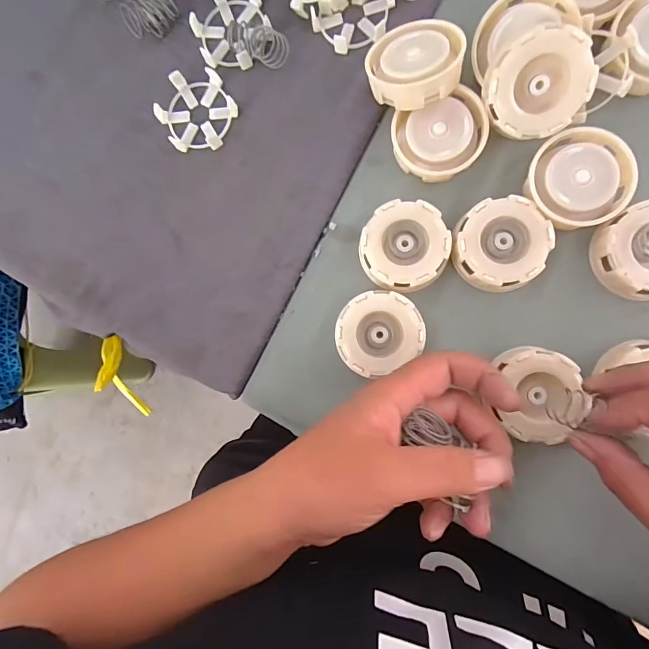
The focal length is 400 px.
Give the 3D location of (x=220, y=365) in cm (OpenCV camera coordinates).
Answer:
(-7.9, 3.1, 30.4)

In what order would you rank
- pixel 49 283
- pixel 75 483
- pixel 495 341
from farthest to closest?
1. pixel 75 483
2. pixel 49 283
3. pixel 495 341

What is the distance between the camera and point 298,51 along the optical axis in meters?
0.30

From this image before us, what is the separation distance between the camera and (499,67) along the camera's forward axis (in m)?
0.25

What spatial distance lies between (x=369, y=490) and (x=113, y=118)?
0.33 meters

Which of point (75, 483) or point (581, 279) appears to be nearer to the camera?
point (581, 279)

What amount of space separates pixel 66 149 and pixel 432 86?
0.927ft

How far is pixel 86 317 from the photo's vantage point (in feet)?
1.05

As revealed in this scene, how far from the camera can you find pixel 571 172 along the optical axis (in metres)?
0.26

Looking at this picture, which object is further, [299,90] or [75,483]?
[75,483]

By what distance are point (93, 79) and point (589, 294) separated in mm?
411

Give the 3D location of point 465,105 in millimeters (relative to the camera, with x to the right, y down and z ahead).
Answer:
(95, -147, 269)

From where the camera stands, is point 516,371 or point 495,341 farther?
point 495,341

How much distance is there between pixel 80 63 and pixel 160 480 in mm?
940

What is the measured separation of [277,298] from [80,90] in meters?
0.23

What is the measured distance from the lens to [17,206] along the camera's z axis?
1.065ft

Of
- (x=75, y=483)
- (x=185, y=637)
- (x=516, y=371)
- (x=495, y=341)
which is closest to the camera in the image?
(x=185, y=637)

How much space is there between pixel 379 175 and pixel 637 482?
0.792ft

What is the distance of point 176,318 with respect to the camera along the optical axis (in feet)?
1.01

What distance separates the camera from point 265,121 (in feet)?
1.00

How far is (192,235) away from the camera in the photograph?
0.31 meters

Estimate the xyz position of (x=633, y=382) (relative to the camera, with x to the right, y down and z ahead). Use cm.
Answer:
(15.6, 2.9, 20.2)

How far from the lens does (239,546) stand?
201mm
